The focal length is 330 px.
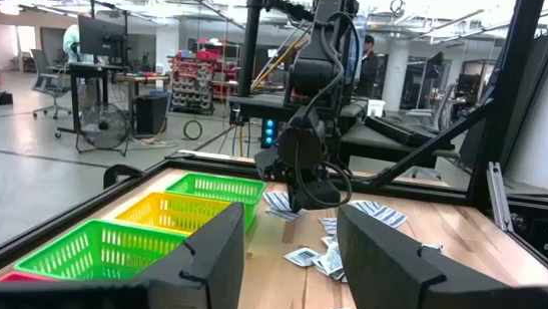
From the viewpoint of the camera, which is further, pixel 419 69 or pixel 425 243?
pixel 419 69

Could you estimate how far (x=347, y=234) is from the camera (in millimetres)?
95

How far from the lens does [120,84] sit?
3949 millimetres

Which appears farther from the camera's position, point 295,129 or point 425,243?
point 425,243

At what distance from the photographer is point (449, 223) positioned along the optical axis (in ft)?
1.995

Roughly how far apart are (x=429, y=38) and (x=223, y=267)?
18.559 feet

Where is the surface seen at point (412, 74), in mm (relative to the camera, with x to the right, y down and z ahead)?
(2150, -1241, 5108)

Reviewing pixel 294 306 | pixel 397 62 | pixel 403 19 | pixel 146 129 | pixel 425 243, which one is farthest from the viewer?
pixel 397 62

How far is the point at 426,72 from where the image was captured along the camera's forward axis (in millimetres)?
5013

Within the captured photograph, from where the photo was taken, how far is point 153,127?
13.486 feet

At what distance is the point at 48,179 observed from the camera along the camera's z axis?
2.650 m

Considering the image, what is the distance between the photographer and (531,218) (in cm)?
67.7

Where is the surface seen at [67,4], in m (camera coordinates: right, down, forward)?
(-3.161, -2.293, 4.834)

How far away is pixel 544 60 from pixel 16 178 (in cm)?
488.6

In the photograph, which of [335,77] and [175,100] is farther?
[175,100]

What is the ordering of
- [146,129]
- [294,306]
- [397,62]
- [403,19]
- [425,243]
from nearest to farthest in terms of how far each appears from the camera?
[294,306]
[425,243]
[146,129]
[403,19]
[397,62]

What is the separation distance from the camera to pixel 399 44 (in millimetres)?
5103

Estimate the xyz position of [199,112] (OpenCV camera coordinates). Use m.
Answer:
(-1.170, -0.654, 5.073)

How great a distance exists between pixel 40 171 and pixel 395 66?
490.5cm

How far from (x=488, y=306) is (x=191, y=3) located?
546.5 centimetres

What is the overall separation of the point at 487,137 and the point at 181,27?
207.77 inches

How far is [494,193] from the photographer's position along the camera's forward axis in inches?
26.03

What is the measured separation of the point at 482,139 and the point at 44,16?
20.171 ft
